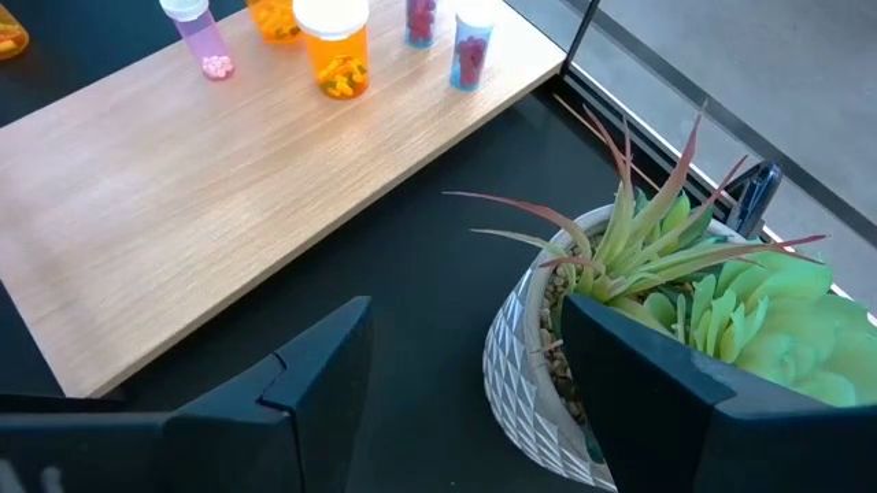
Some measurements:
Coming at the potted plant from the side opposite the orange medicine bottle at (321, 21): is that the left or right in the camera image?
right
Which side of the potted plant do I put my fingers on to slide it farther from the gripper, right or left, in the camera view?
left
Which of the orange medicine bottle at (321, 21) or the potted plant survives longer if the picture is cropped upward from its bottom?
the orange medicine bottle
If you spun the picture half a turn, which of the orange medicine bottle at (321, 21) or the potted plant would sit lower in the frame?
the orange medicine bottle
